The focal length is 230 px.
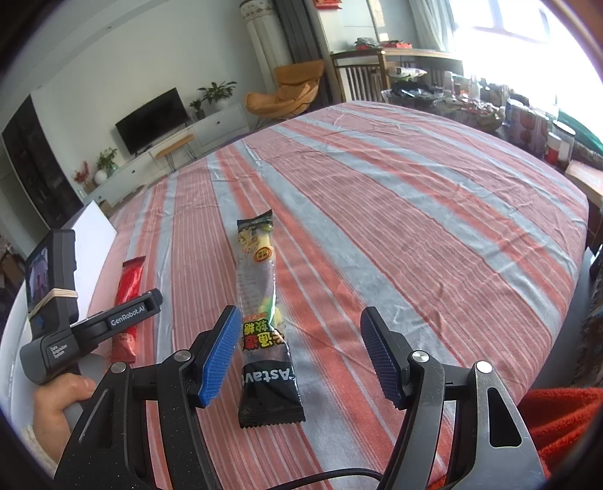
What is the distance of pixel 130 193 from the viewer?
2.248 meters

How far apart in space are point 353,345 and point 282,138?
0.462 m

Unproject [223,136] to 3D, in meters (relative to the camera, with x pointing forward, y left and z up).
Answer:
(2.437, 0.890, 1.340)

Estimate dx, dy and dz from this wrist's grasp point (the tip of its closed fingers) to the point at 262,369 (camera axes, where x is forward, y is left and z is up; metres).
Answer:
(0.001, 0.023, -0.039)

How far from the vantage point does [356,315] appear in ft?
0.528

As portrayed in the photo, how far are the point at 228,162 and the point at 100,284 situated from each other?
35.5cm

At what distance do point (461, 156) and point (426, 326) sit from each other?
285 mm

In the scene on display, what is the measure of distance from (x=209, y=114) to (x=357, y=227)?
2.857 meters

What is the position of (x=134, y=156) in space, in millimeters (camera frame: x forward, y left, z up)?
(2183, 2026, 1146)

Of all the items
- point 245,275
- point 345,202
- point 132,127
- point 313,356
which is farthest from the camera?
point 132,127

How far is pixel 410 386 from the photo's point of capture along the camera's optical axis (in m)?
0.063

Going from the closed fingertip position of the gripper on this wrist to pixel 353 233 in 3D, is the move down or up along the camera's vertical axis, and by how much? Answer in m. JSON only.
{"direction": "up", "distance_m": 0.051}

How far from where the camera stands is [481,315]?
0.127 metres

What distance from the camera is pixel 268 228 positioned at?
0.788 ft

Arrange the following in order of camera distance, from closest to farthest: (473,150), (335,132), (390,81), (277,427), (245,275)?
1. (277,427)
2. (245,275)
3. (473,150)
4. (335,132)
5. (390,81)

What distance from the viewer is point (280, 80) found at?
2029 millimetres

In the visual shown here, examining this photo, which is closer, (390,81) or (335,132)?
(335,132)

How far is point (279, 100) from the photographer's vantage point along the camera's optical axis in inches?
74.87

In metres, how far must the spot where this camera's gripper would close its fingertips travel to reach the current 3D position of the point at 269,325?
0.036

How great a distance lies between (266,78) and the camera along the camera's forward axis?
2.166m

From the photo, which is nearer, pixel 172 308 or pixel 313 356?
pixel 313 356

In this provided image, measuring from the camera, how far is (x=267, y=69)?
2093 millimetres

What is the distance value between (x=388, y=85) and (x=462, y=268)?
1942 millimetres

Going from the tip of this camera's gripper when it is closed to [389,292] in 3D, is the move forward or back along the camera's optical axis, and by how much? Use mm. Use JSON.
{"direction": "forward", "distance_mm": 37}

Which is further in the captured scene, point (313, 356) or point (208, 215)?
point (208, 215)

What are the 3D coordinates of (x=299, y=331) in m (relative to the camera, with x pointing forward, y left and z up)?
(0.164, 0.000, -0.061)

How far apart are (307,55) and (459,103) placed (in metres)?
2.198
